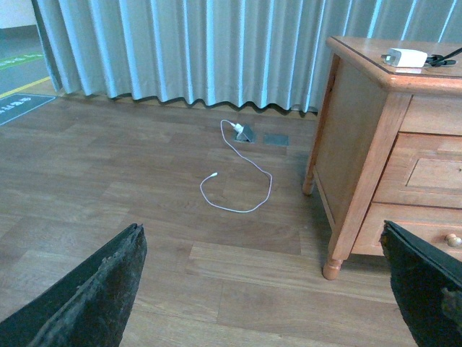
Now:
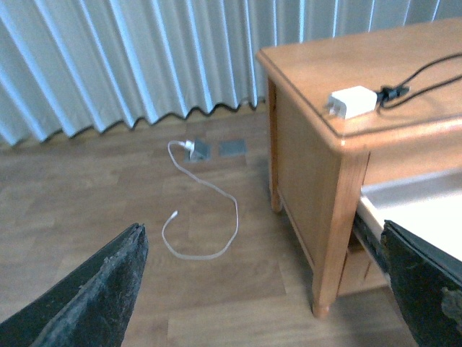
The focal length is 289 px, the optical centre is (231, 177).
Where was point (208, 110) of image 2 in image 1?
[261, 106]
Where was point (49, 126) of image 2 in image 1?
[121, 87]
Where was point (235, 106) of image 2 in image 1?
[286, 109]
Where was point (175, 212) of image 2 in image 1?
[215, 173]
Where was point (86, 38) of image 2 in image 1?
[177, 18]
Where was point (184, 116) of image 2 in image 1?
[238, 106]
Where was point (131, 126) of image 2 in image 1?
[189, 103]
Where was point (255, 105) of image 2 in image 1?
[305, 111]
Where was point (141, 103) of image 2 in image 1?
[205, 85]
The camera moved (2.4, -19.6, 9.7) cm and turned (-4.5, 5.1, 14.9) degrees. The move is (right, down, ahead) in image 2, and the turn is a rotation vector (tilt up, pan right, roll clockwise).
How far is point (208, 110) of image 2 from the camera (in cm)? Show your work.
In image 1: (261, 106)
Lens distortion: small
With the camera's turn undone = (261, 106) rotated by (4.5, -5.1, -14.9) degrees = (213, 80)
Disparity in y = 80 − 110 = -30 px
Pixels from centre = 80 − 177 = -97 px
Depth = (focal length × move down − pixels from centre × move ahead) / disparity = (289 × (-19.6) − (-97) × 9.7) / (-30) = (-5664.4 − (-940.9)) / (-30) = -4723.5 / (-30) = 157.4 cm
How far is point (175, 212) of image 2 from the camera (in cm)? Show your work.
In image 1: (215, 173)
Lens distortion: small
With the camera's turn undone = (215, 173) rotated by (4.5, -5.1, -14.9) degrees = (186, 158)
Disparity in y = 158 − 212 = -54 px
Pixels from centre = 158 − 177 = -19 px
Depth = (focal length × move down − pixels from centre × move ahead) / disparity = (289 × (-19.6) − (-19) × 9.7) / (-54) = (-5664.4 − (-184.3)) / (-54) = -5480.1 / (-54) = 101.5 cm
